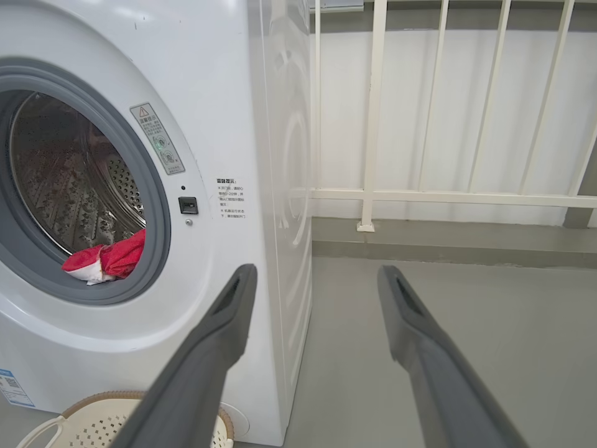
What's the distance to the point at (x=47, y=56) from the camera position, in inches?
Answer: 13.4 inches
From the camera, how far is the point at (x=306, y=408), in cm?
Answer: 60.2 centimetres
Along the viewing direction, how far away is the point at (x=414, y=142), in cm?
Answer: 126.4 centimetres
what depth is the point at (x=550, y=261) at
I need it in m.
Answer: 1.077 metres
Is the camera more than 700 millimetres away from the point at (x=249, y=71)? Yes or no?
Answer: no
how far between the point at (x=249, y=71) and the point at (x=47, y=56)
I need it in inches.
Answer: 9.2 inches
